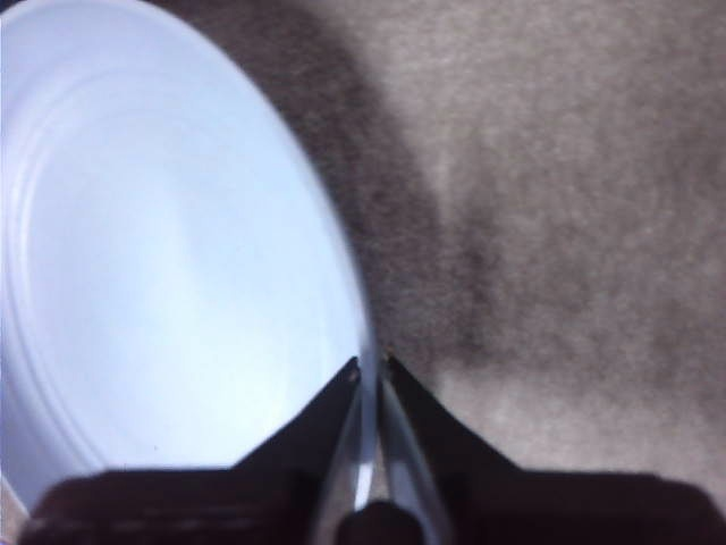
1. Please tell me the depth of the blue plate located at [170, 249] as seen from the camera. No need to be exact. Don't use digits.
one hundred sixty-three millimetres
2. Need the farther of the spot at pixel [601, 114] and the spot at pixel [336, 108] from the camera.
the spot at pixel [336, 108]
3. Say how far the spot at pixel [438, 274] is from the blue plate located at [170, 249]. No need to be exact. Don't use digits.
eighty-seven millimetres
4. Tell me the distance from the viewpoint to the spot at pixel [331, 139]. No need to be exact. Don't use digits.
one hundred thirty-eight millimetres
5. Depth to the spot at pixel [438, 274], please. No need to be exact. Don't use digits.
one hundred thirty-one millimetres
